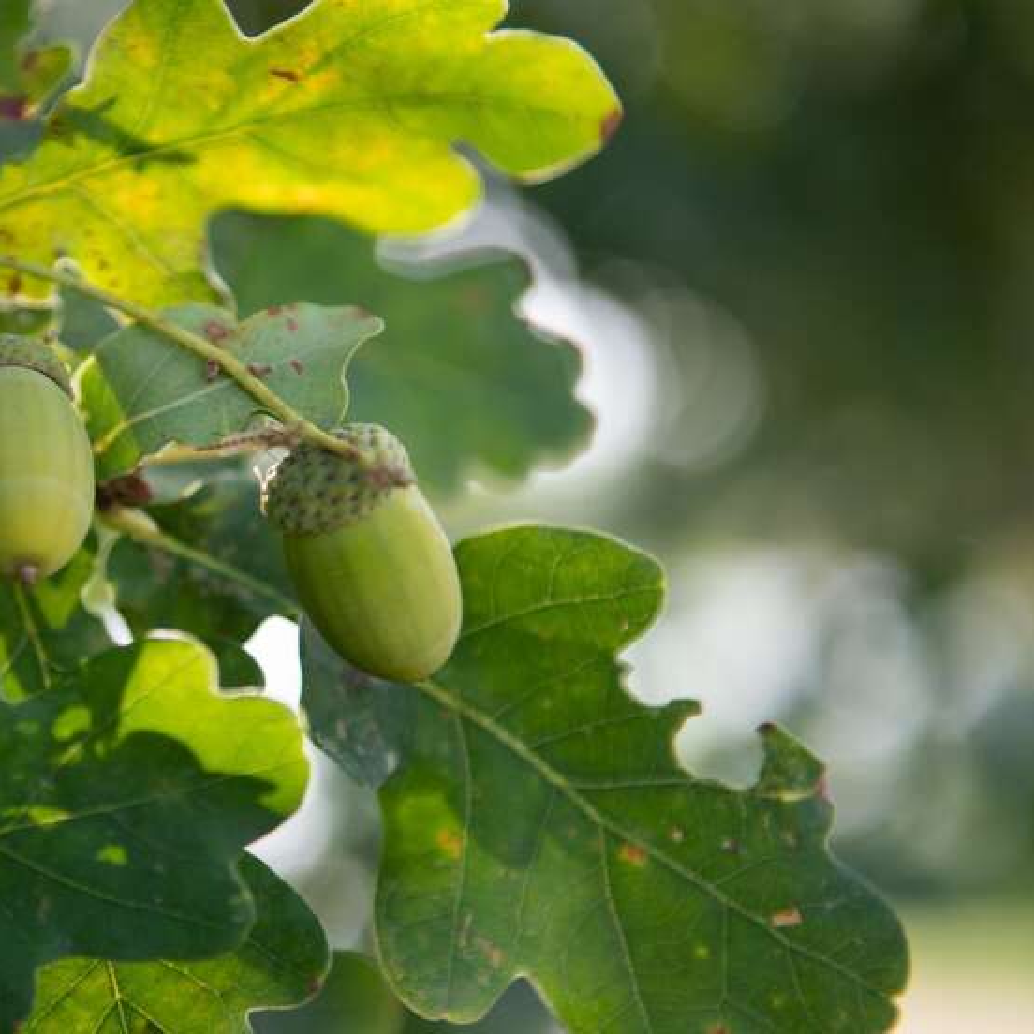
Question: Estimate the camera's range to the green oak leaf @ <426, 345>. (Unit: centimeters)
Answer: 42.5

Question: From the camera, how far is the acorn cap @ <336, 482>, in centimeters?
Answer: 29.3

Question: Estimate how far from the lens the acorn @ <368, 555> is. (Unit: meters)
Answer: 0.291

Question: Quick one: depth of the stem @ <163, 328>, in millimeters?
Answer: 302

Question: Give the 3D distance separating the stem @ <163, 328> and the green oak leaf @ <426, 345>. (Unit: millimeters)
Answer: 129

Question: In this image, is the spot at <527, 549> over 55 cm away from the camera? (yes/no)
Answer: No

